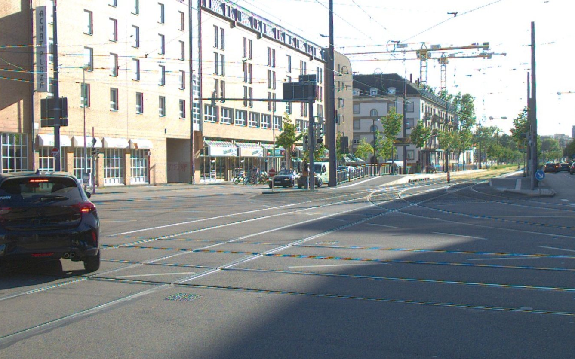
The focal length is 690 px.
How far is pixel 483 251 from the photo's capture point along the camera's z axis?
1155cm

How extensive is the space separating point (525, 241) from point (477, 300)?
597 cm

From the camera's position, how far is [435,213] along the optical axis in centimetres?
1966

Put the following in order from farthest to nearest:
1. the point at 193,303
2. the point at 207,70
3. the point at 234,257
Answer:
the point at 207,70 > the point at 234,257 > the point at 193,303

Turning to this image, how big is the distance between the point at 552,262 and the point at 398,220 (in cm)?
717

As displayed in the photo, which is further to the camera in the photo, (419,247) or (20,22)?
(20,22)

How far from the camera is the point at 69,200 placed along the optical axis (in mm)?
9493

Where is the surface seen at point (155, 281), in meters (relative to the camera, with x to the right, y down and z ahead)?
(-1.64, 1.21, 8.62)

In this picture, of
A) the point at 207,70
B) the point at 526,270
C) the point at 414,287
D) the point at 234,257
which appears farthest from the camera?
the point at 207,70

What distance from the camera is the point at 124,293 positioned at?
7911 millimetres

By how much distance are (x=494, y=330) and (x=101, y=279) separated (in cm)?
490

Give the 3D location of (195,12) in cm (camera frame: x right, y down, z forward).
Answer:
(-943, -1627, 7061)

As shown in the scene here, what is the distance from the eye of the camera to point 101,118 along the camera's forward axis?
55539 mm

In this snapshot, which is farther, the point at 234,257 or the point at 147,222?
the point at 147,222

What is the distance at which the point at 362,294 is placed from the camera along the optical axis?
7813 millimetres

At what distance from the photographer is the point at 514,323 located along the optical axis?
6468mm

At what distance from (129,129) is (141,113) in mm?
2449

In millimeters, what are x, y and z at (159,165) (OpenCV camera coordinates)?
(-11893, -1260, 64056)

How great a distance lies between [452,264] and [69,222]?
540 centimetres

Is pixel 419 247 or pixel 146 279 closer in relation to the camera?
pixel 146 279

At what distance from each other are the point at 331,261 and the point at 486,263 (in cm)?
224

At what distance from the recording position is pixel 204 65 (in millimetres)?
72157

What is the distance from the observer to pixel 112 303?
23.7ft
